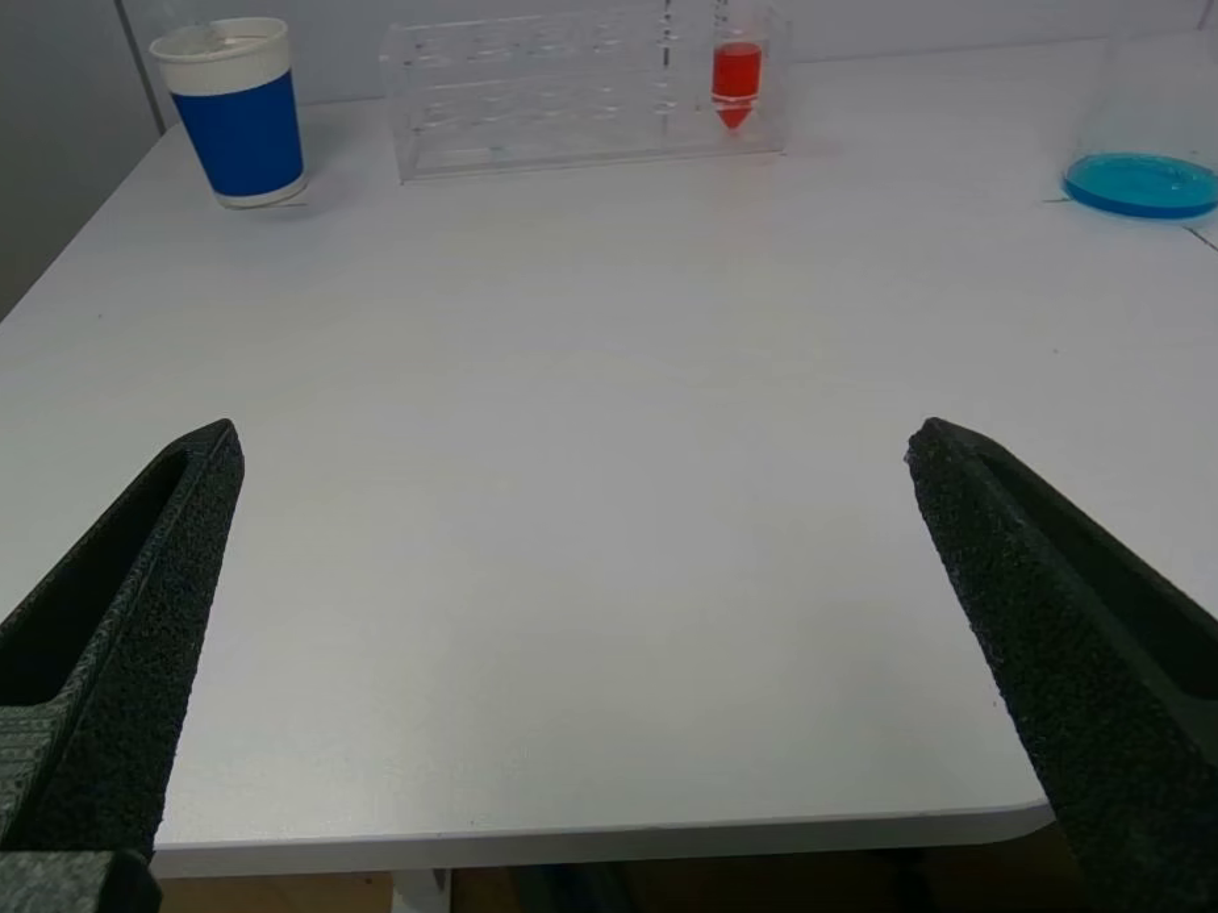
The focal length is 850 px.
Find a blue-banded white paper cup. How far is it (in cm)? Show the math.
Pixel: (224, 61)
Edge pixels: (184, 119), (295, 106)
Size in pixels = √((295 − 184)² + (119 − 106)²) = 112 px
True size ≈ 6.5 cm
Depth = focal length × true size / size in pixels = 850 × 6.5 / 112 = 49.3 cm
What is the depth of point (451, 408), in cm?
35.7
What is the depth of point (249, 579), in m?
0.292
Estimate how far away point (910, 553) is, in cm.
27.4
